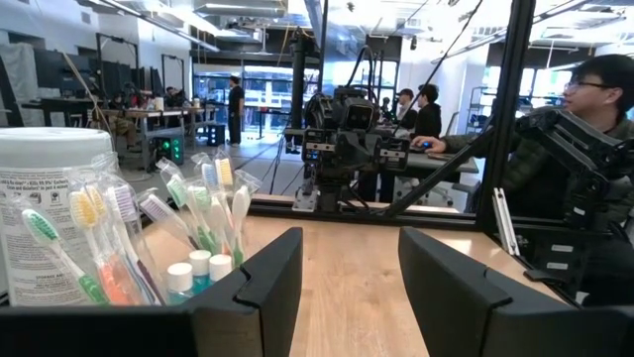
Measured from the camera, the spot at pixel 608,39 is 173 in away.
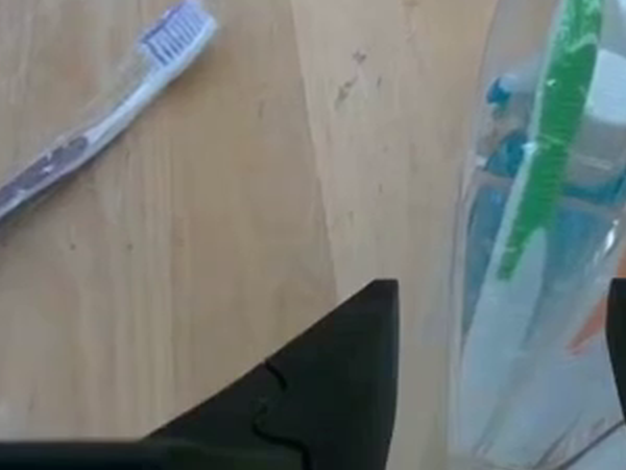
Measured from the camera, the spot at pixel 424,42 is 11 in away.
